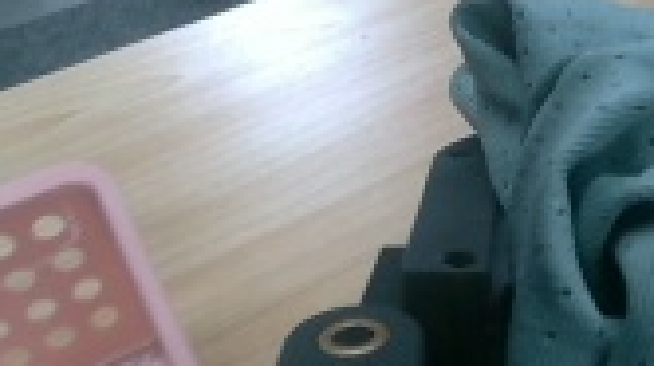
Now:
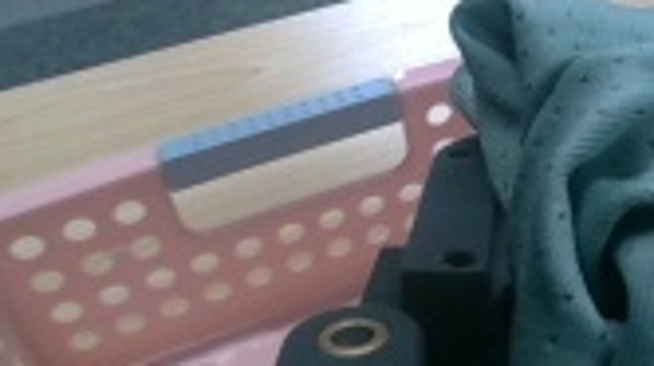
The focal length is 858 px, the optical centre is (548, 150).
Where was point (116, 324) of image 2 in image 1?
out of view
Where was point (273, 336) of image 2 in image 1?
out of view
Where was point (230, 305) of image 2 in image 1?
out of view
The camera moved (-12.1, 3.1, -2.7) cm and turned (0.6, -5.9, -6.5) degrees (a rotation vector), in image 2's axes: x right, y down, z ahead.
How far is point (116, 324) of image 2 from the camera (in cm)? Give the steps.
Same point in image 1: out of view, so can't triangulate
Depth ~ 29.0 cm
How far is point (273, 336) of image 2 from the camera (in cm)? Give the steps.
Same point in image 1: out of view, so can't triangulate
Depth ~ 31.5 cm
